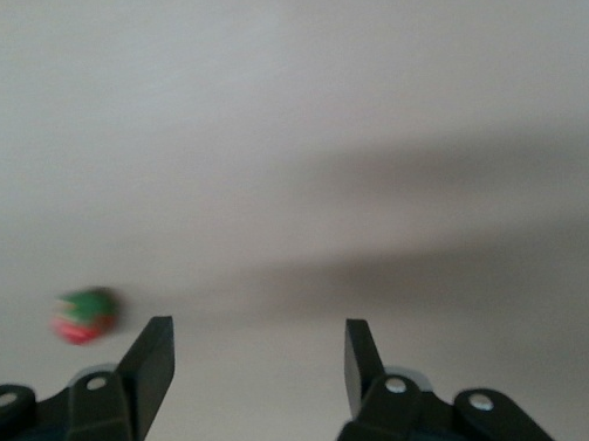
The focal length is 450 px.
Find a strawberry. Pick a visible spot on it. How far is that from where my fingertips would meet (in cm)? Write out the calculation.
Where the fingertips would meet: pixel (261, 339), depth ≈ 16.4 cm
Strawberry: pixel (84, 315), depth ≈ 27.1 cm
Forward = object depth − fingertip depth = 27.1 − 16.4 = 10.7 cm
Right of the fingertips ≈ -11.3 cm
Down from the fingertips ≈ 2.5 cm
Distance = √(forward² + right² + down²) = √(10.7² + (-11.3)² + 2.5²) = 15.8 cm
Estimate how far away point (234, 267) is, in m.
0.27
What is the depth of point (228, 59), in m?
0.25
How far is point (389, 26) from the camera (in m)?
0.24
